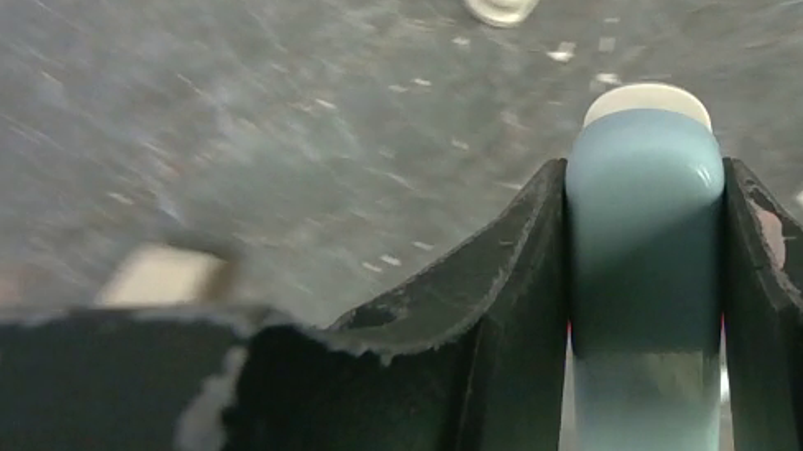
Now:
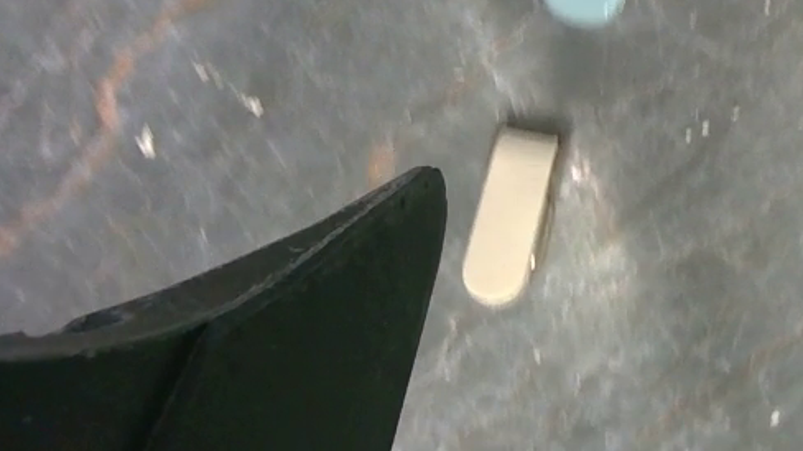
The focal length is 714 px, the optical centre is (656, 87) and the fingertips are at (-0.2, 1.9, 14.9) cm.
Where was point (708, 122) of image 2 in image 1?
[393, 254]
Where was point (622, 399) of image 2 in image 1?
out of view
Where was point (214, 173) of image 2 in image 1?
out of view
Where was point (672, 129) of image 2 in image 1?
[353, 259]
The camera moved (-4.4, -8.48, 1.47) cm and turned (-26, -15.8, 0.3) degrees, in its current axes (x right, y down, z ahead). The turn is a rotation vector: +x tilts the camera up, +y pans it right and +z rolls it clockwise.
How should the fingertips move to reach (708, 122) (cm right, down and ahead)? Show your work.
Match in image 1: (393, 254)
Lens distortion: small
Corrected for the turn = (393, 254) rotated by (26, 15.8, -0.3) degrees = (604, -77)
Disparity in y = -77 - 122 = -199 px
Pixels from centre = -77 - 87 = -164 px
Depth = (focal length · move down - pixels from centre · move ahead) / disparity = (714 · (-8.48) - (-164) · 1.47) / (-199) = (-6054.72 - (-241.08)) / (-199) = -5813.64 / (-199) = 29.2 cm
Right of the camera = (x - centre x) · depth / focal length = (708 - 656) · 29.2 / 714 = 2.1 cm
Down from the camera = (y - centre y) · depth / focal length = (122 - 87) · 29.2 / 714 = 1.4 cm
Offset = (right, down, depth) - fingertips = (2.1, 1.4, 29.2) - (-0.2, 1.9, 14.9) = (2.3, -0.5, 14.3) cm
Is that point where the fingertips would close? no
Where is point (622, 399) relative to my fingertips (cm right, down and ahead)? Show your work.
Match in image 1: out of view, so can't triangulate
Depth ≈ 30.7 cm
Right of the camera = (x - centre x) · depth / focal length = (622 - 656) · 30.7 / 714 = -1.5 cm
Down from the camera = (y - centre y) · depth / focal length = (399 - 87) · 30.7 / 714 = 13.4 cm
Offset = (right, down, depth) - fingertips = (-1.5, 13.4, 30.7) - (-0.2, 1.9, 14.9) = (-1.3, 11.5, 15.8) cm
Is that point where the fingertips would close? no
